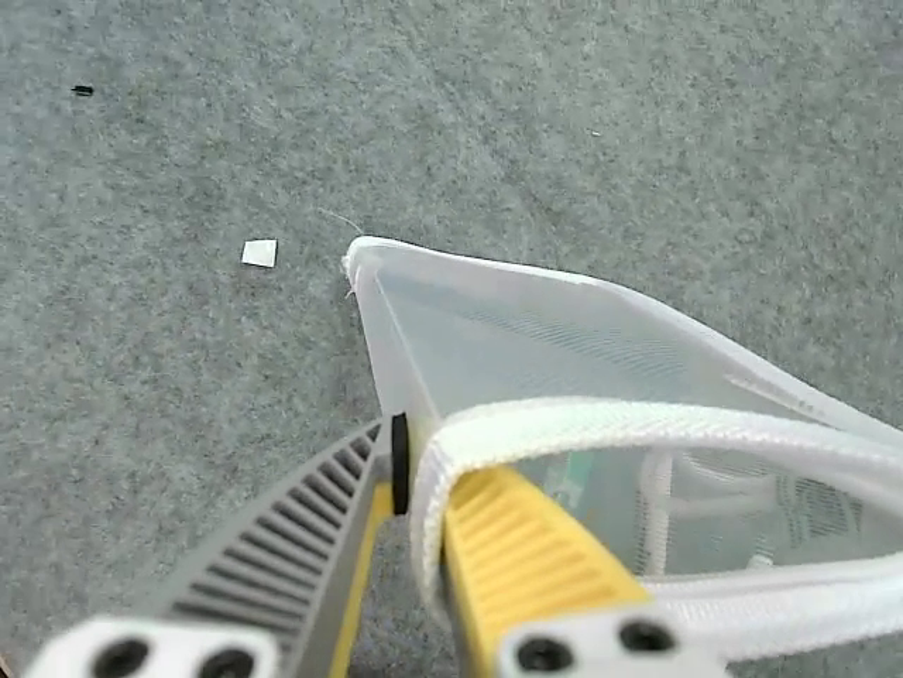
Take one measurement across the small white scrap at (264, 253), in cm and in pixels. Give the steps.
Actual size ≈ 1.6 cm
Endpoints: (241, 253), (277, 253)
Apparent size = 277 - 241 = 36 px
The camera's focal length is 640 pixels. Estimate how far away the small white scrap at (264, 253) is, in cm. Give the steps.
Depth = focal length · actual size / apparent size = 640 · 1.6 / 36 = 28.4 cm
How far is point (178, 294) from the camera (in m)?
0.289
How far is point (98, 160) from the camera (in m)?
0.291
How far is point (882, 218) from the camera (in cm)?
37.1
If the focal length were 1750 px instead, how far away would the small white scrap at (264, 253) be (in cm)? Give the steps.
Depth = focal length · actual size / apparent size = 1750 · 1.6 / 36 = 77.8 cm
